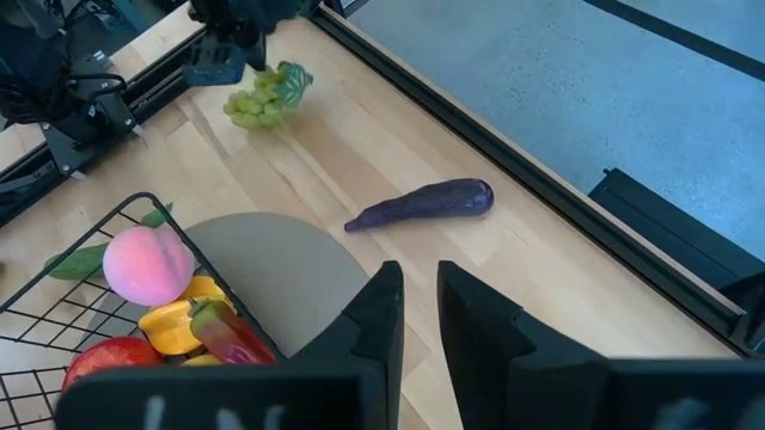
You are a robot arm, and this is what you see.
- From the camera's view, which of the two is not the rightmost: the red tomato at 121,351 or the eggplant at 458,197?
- The red tomato
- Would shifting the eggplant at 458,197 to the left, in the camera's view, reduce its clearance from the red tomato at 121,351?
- Yes
